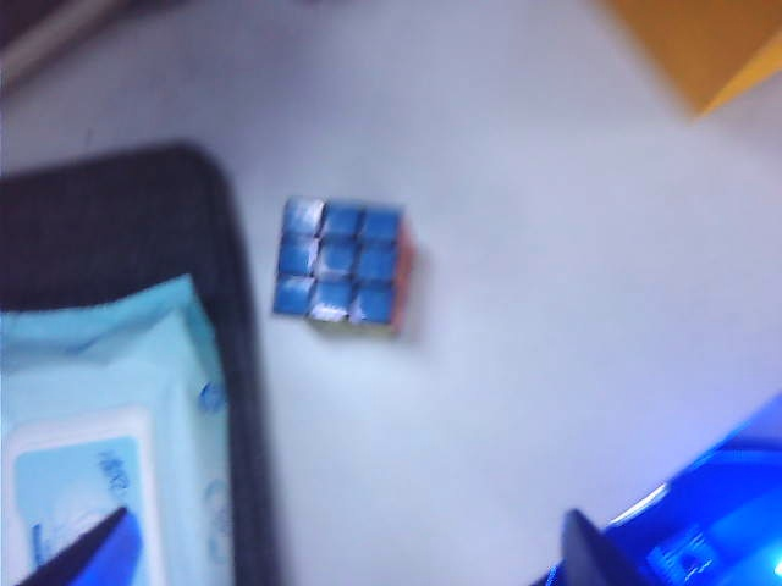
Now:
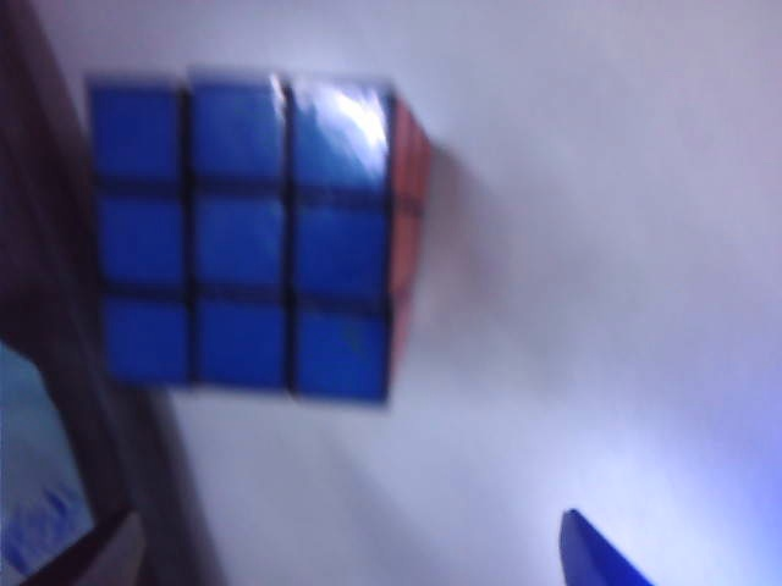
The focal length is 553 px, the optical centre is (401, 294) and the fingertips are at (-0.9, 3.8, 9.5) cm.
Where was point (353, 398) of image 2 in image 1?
[375, 323]
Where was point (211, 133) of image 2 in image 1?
[331, 219]
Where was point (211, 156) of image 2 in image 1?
[330, 227]
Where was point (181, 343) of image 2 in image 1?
[308, 296]
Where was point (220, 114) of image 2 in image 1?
[336, 213]
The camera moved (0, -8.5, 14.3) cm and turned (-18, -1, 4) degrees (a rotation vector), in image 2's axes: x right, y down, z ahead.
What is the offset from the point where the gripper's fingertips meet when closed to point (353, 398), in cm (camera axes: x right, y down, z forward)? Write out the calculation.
Match in image 1: (375, 323)
Lens distortion: small
Without the rotation = (375, 323) rotated by (18, 1, -4) degrees = (380, 148)
Shift in y = 148 - 398 = -250 px
Pixels from centre = 148 - 294 = -146 px
Depth = (focal length * move down - pixels from centre * move ahead) / shift = (553 * (-8.5) - (-146) * 14.3) / (-250) = (-4700.5 - (-2087.8)) / (-250) = -2612.7 / (-250) = 10.5 cm
Right of the camera = (x - centre x) * depth / focal length = (353 - 401) * 10.5 / 553 = -0.9 cm
Down from the camera = (y - centre y) * depth / focal length = (398 - 294) * 10.5 / 553 = 2.0 cm
Offset = (right, down, depth) - fingertips = (-0.9, 2.0, 10.5) - (-0.9, 3.8, 9.5) = (0.0, -1.8, 1.0) cm
Between the fingers? no
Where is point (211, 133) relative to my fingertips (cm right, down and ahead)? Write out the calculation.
Match in image 1: (331, 219)
Lens distortion: small
Without the rotation = (331, 219) rotated by (18, 1, -4) degrees = (322, 34)
Shift in x = 322 - 211 = 111 px
Pixels from centre = 322 - 401 = -79 px
Depth = (focal length * move right - pixels from centre * move ahead) / shift = (553 * 0 - (-79) * 14.3) / 111 = (0 - (-1129.7)) / 111 = 1129.7 / 111 = 10.2 cm
Right of the camera = (x - centre x) * depth / focal length = (211 - 401) * 10.2 / 553 = -3.5 cm
Down from the camera = (y - centre y) * depth / focal length = (133 - 294) * 10.2 / 553 = -3.0 cm
Offset = (right, down, depth) - fingertips = (-3.5, -3.0, 10.2) - (-0.9, 3.8, 9.5) = (-2.6, -6.8, 0.7) cm
Between the fingers? no
